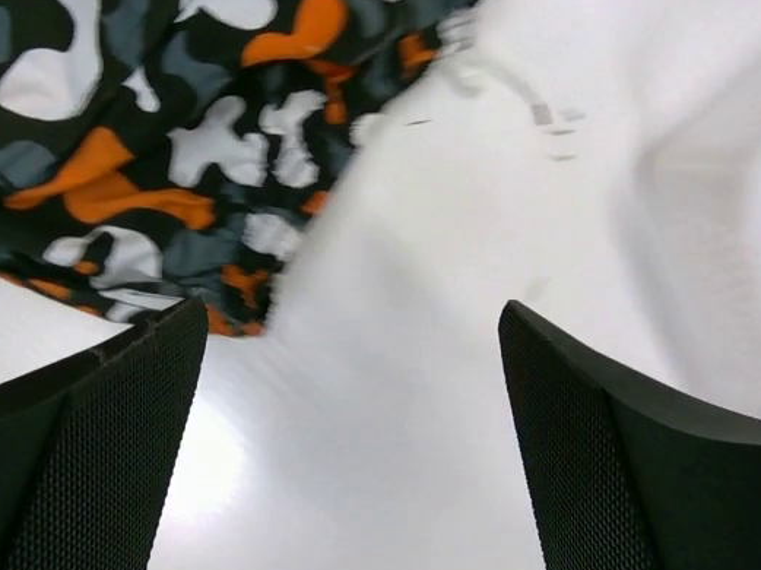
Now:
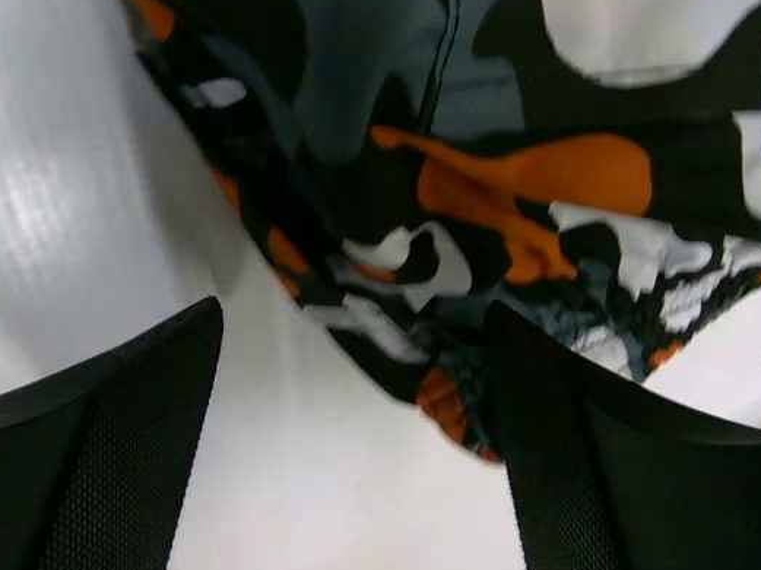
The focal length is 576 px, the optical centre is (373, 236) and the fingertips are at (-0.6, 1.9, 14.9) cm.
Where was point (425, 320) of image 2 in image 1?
[165, 282]
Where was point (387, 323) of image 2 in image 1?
[147, 295]
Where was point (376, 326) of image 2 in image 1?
[143, 301]
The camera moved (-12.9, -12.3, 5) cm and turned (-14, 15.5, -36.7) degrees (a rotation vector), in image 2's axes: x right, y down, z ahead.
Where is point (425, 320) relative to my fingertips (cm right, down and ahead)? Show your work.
Same point in image 1: (165, 282)
Lens distortion: small
Without the rotation = (165, 282) rotated by (14, -15.5, 36.7) degrees = (28, -71)
Shift in x = 28 − 425 = -397 px
Pixels from centre = 28 − 373 = -345 px
Depth = (focal length × move right − pixels from centre × move ahead) / shift = (576 × (-12.9) − (-345) × 5) / (-397) = (-7430.4 − (-1725)) / (-397) = -5705.4 / (-397) = 14.4 cm
Right of the camera = (x − centre x) × depth / focal length = (425 − 373) × 14.4 / 576 = 1.3 cm
Down from the camera = (y − centre y) × depth / focal length = (320 − 236) × 14.4 / 576 = 2.1 cm
From the fingertips = (right, down, depth) − fingertips = (1.3, 2.1, 14.4) − (-0.6, 1.9, 14.9) = (1.9, 0.2, -0.5) cm
Would closing now pinch that exact spot? yes
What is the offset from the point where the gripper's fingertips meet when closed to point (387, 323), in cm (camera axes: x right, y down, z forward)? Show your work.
Same point in image 1: (147, 295)
Lens distortion: small
Without the rotation = (147, 295) rotated by (14, -15.5, 36.7) degrees = (-2, -73)
Shift in y = -73 − 323 = -396 px
Pixels from centre = -73 − 236 = -309 px
Depth = (focal length × move down − pixels from centre × move ahead) / shift = (576 × (-12.3) − (-309) × 5) / (-396) = (-7084.8 − (-1545)) / (-396) = -5539.8 / (-396) = 14.0 cm
Right of the camera = (x − centre x) × depth / focal length = (387 − 373) × 14.0 / 576 = 0.3 cm
Down from the camera = (y − centre y) × depth / focal length = (323 − 236) × 14.0 / 576 = 2.1 cm
From the fingertips = (right, down, depth) − fingertips = (0.3, 2.1, 14.0) − (-0.6, 1.9, 14.9) = (0.9, 0.2, -0.9) cm
Would closing now pinch that exact spot? yes
